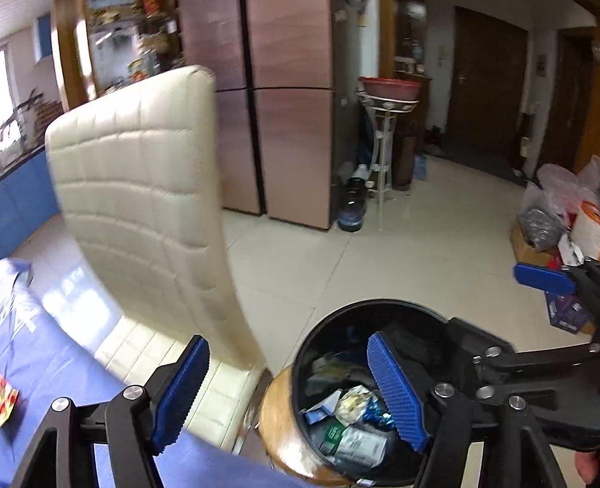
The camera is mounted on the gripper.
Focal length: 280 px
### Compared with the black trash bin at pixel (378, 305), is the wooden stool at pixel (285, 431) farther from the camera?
yes

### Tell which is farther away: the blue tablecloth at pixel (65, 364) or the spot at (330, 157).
the spot at (330, 157)

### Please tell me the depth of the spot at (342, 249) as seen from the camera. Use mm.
about 1445 mm

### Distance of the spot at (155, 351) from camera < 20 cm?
no

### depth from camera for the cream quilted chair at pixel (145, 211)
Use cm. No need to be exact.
about 30 cm

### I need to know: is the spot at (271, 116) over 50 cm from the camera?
yes

